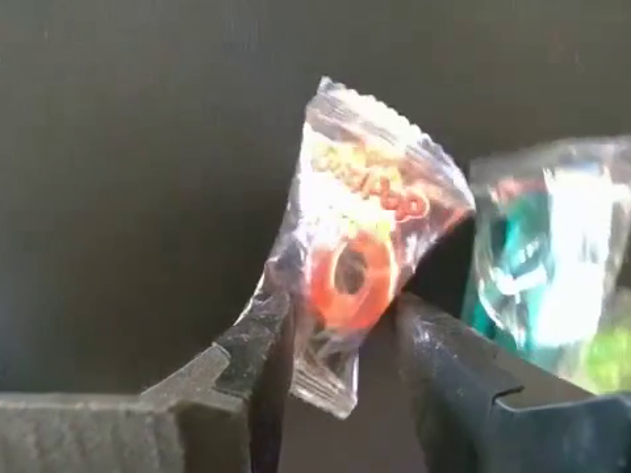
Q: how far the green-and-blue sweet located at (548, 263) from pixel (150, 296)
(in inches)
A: 3.8
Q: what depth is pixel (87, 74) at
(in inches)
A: 3.9
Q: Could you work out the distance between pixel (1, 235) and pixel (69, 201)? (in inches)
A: 0.9
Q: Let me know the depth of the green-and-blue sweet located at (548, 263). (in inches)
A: 3.5
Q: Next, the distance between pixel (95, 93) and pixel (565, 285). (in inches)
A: 4.5
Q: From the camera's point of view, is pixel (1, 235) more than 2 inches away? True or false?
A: True.
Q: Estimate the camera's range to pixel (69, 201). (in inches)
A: 4.2
